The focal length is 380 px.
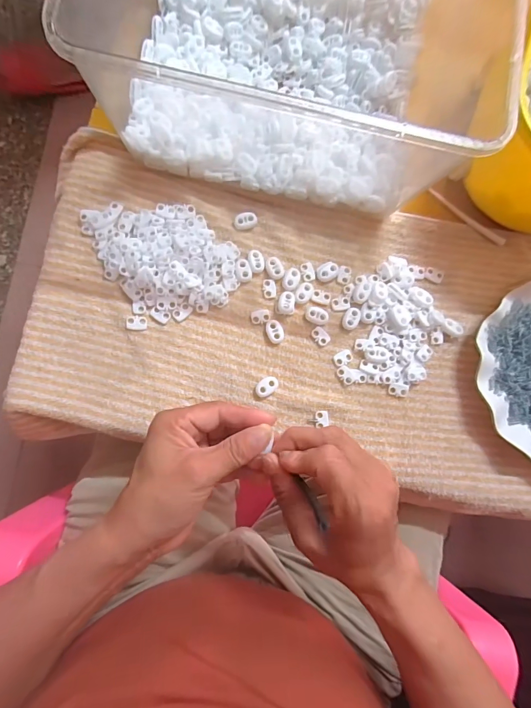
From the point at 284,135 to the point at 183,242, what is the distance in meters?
0.138

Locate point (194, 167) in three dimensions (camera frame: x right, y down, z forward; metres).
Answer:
(-0.065, -0.170, 0.352)

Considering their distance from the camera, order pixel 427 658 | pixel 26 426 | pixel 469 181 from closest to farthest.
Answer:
pixel 427 658, pixel 26 426, pixel 469 181

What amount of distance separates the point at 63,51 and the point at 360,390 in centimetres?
33.2

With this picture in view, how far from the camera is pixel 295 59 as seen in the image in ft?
1.300

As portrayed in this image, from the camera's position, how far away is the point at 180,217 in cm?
36.4

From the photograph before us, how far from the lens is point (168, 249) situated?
0.352m

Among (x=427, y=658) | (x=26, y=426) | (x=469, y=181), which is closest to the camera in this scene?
(x=427, y=658)

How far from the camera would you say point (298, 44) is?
39.2 centimetres

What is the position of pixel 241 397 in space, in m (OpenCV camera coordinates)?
(-0.023, 0.041, 0.351)

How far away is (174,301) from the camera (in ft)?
1.153

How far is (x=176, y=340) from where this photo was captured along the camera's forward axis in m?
0.351

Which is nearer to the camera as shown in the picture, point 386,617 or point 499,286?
point 386,617

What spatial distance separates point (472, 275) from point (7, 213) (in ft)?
3.068

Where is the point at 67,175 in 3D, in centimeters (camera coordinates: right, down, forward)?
(-18.9, -17.0, 36.2)

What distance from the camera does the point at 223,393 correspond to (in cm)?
34.8

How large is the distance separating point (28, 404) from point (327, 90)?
417mm

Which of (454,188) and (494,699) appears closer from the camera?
(494,699)

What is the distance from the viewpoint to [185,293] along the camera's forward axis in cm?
35.4

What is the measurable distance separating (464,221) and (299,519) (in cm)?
34.1

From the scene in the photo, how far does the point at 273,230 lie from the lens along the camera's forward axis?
37.8 cm

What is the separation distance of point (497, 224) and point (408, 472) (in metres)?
0.267

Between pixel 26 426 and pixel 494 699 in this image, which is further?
pixel 26 426
